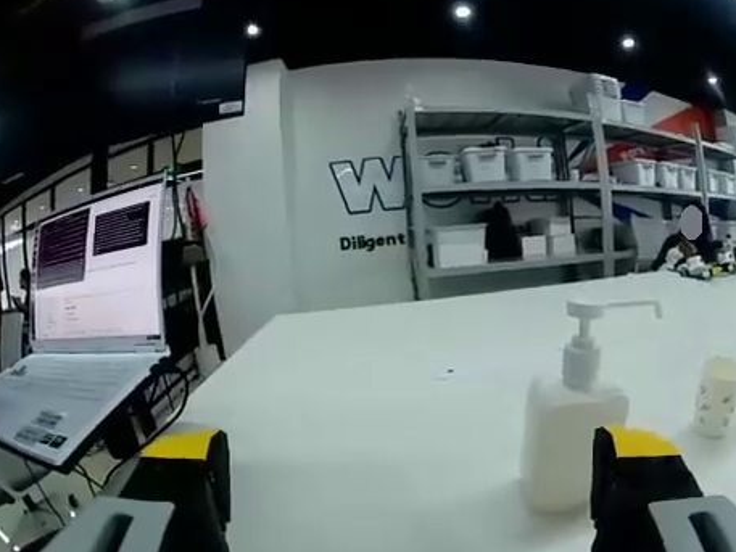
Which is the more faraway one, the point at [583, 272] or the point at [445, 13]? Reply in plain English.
Comparing how far the point at [583, 272] and the point at [445, 13] are from the camera, the farther is the point at [583, 272].
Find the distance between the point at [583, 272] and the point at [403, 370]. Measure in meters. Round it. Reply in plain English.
The vector from the point at [583, 272] to the point at [403, 370] has a length of 3.1 m.
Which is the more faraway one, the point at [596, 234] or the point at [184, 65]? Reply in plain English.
In this photo, of the point at [596, 234] and the point at [184, 65], the more distant one is the point at [596, 234].
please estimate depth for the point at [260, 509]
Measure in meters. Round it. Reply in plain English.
In this image, the depth of the point at [260, 509] is roughly 0.3 m.
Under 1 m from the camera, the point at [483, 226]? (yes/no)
no
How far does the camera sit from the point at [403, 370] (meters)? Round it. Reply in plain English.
Measured from the camera, the point at [403, 370] is 0.6 m away.
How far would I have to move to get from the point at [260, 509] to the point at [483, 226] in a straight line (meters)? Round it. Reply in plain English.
Going straight from the point at [260, 509] to the point at [483, 226] covers 2.6 m.
